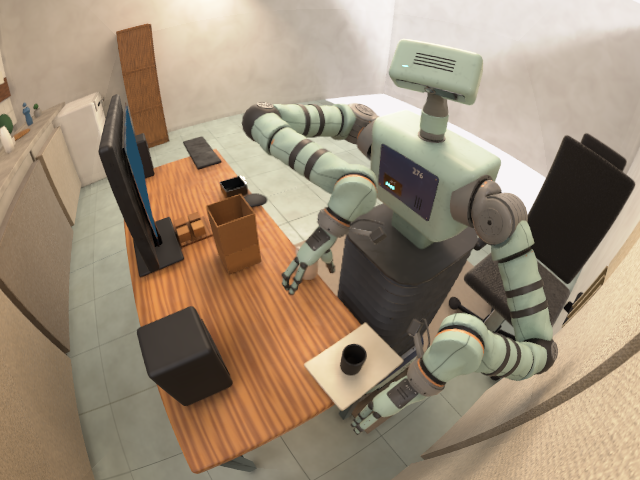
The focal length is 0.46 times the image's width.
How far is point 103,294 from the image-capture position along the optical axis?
65.13 inches

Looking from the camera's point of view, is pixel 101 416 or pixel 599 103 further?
pixel 599 103

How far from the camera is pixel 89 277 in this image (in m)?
1.744

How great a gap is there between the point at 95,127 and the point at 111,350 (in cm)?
241.8

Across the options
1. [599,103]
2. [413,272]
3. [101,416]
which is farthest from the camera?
[599,103]

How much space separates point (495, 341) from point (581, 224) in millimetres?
1275

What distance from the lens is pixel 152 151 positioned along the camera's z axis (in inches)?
127.33

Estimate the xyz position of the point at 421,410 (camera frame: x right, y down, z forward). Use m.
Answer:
(0.519, 0.871, 1.267)

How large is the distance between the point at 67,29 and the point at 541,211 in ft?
16.061

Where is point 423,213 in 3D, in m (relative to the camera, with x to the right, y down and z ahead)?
(0.251, -0.064, 0.681)

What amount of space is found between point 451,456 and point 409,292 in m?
0.489

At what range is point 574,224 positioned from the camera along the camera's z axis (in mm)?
1095

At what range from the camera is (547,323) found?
44.7 centimetres

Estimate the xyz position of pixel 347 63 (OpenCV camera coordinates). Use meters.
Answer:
(0.492, -3.155, 4.593)

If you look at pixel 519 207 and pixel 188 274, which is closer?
pixel 519 207

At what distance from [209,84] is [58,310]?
11.551 feet

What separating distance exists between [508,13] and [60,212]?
18.962ft

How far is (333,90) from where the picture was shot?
482.4 cm

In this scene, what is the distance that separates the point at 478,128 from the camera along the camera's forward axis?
4049mm

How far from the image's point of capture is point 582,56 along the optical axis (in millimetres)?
2124

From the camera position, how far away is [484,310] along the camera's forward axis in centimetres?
172.0

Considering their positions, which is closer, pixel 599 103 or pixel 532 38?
pixel 599 103

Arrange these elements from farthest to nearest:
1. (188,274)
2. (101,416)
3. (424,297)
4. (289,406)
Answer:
(101,416) → (188,274) → (424,297) → (289,406)
